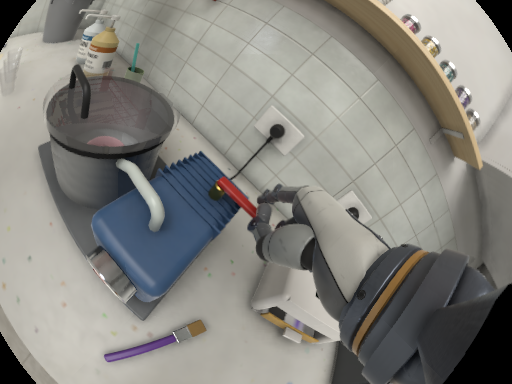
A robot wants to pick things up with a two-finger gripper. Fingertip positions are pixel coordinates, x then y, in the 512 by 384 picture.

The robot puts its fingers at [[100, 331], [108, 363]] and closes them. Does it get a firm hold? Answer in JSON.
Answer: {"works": false, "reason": "off_balance"}

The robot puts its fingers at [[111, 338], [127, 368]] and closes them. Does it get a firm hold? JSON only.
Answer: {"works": false, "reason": "off_balance"}

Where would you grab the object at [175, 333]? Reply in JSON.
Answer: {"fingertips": [[150, 333], [162, 354]]}

